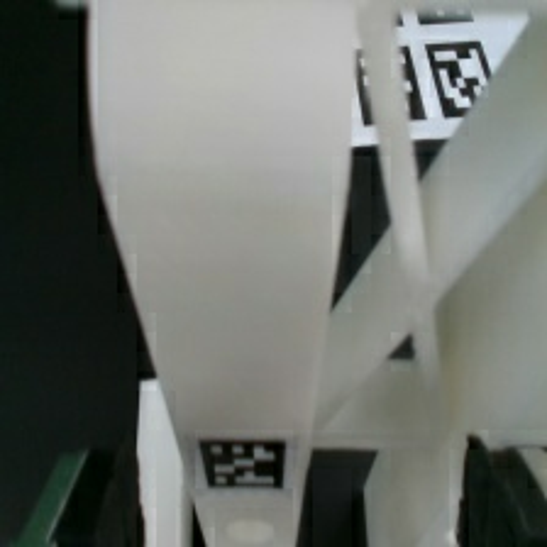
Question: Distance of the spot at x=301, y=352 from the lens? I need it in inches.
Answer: The camera is 3 inches from the spot at x=301, y=352.

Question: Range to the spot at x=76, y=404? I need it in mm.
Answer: Somewhere near 211 millimetres.

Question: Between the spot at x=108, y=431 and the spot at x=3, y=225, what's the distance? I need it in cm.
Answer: Best guess: 11 centimetres.

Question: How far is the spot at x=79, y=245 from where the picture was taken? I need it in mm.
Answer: Looks like 244 millimetres.

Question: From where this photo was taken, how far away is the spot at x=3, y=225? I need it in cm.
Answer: It's roughly 25 centimetres from the lens.

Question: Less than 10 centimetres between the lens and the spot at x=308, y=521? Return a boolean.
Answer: false

